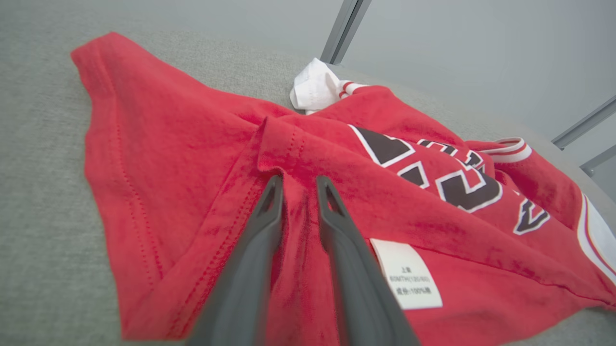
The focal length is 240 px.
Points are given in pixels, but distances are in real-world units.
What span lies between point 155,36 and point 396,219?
10.17 inches

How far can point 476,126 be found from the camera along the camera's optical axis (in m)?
0.312

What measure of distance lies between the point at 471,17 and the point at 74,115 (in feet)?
2.533

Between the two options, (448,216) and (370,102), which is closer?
(448,216)

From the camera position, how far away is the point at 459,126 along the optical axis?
11.43 inches

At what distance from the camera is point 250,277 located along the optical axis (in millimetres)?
62

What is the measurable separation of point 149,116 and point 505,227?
225 mm

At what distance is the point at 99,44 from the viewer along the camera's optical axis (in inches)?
5.10

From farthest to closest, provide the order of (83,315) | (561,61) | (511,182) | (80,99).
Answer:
(561,61), (511,182), (80,99), (83,315)

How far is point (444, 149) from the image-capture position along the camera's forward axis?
0.553 ft

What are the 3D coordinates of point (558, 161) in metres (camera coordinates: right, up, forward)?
(0.382, 0.009, 0.341)

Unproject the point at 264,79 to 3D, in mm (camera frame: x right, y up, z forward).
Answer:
(-39, 81, 216)

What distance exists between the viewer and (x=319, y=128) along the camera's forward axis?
13.4 cm

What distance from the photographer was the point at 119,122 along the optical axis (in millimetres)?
118

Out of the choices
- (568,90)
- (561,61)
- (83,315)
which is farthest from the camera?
(568,90)

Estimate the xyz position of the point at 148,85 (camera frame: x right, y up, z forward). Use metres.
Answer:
(-0.080, 0.041, 0.117)

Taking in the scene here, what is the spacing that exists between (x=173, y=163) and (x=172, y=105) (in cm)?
2.9

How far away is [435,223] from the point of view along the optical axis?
0.124 m

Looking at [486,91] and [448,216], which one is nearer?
[448,216]

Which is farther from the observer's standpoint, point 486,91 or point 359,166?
point 486,91

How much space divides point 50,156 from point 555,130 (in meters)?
1.384

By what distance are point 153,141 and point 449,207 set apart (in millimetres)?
154

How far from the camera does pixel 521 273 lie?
142 mm
